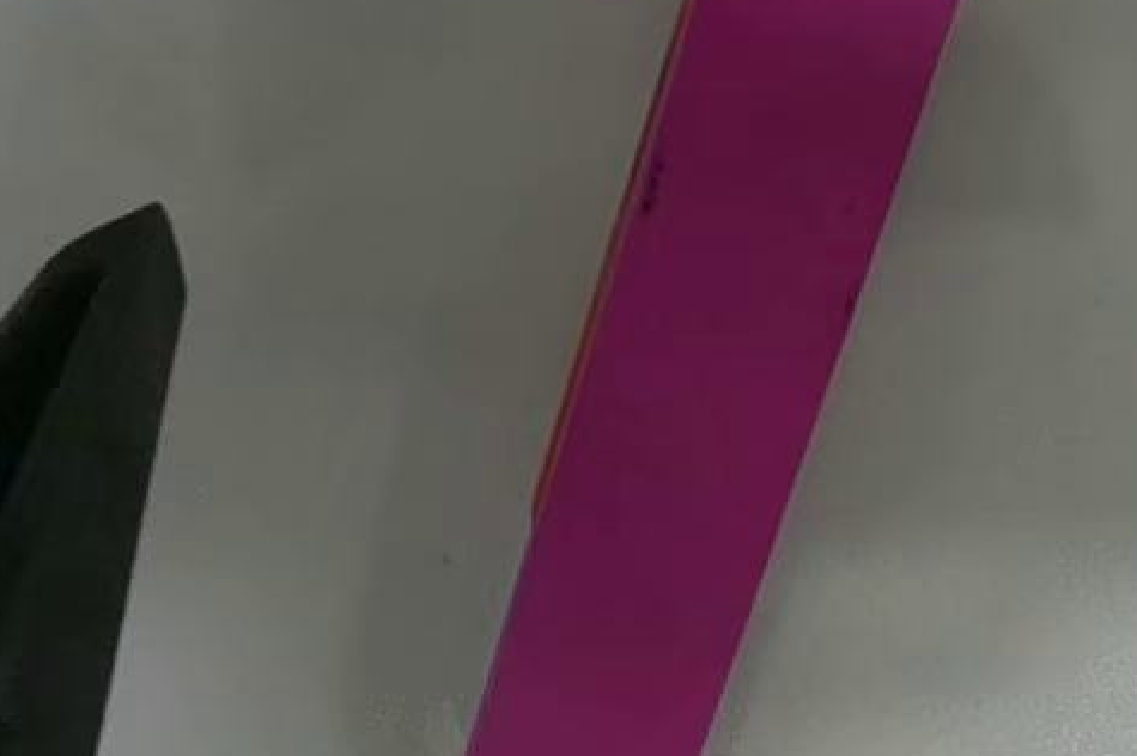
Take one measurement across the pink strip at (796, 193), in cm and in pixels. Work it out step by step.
True span ≈ 2.0 cm
Endpoints: (641, 146), (882, 220)
Apparent span = √((882 − 641)² + (220 − 146)²) = 252 px
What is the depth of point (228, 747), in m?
0.15
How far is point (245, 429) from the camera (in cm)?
14.1
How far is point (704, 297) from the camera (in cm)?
12.2
